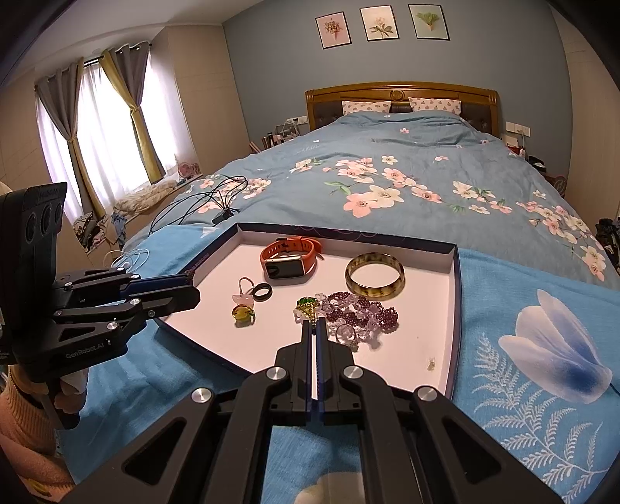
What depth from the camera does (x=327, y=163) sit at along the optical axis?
72.9 centimetres

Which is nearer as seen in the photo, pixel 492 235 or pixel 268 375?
pixel 268 375

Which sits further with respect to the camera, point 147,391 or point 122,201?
point 122,201

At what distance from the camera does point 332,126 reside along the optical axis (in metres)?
1.58

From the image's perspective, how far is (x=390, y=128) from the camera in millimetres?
1401

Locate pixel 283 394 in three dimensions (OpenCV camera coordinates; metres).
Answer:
(-0.009, 0.043, 0.073)

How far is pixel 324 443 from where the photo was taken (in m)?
0.13

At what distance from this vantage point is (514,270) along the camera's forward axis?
198mm

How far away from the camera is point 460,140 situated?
1.14 metres

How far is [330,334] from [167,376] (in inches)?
6.49

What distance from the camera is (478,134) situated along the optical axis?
1.15 m

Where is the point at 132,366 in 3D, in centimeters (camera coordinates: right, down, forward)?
(-19.9, 10.9, 19.3)

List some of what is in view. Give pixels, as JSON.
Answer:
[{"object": "gold chain", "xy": [309, 310]}]

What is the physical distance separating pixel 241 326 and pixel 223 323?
0.02m

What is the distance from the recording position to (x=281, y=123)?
2306 millimetres

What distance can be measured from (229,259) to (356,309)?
196mm

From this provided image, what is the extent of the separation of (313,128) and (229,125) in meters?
1.03

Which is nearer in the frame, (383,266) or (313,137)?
(383,266)
